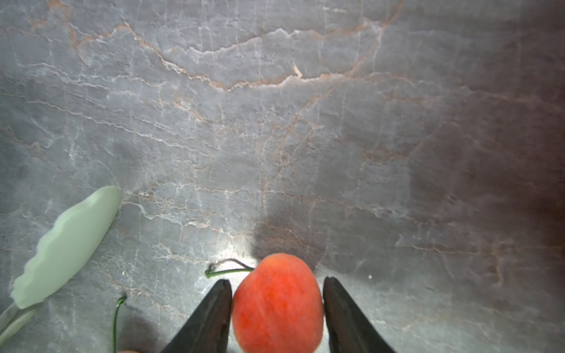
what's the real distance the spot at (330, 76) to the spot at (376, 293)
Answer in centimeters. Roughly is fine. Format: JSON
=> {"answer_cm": 11}
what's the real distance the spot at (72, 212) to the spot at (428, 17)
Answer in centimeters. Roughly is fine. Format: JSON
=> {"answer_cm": 18}
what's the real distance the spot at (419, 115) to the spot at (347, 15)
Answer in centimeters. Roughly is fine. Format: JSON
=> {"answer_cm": 6}
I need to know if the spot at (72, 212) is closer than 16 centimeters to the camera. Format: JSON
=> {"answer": true}
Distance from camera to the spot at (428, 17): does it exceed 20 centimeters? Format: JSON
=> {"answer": false}
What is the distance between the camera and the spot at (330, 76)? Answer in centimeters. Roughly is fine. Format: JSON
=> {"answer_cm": 10}
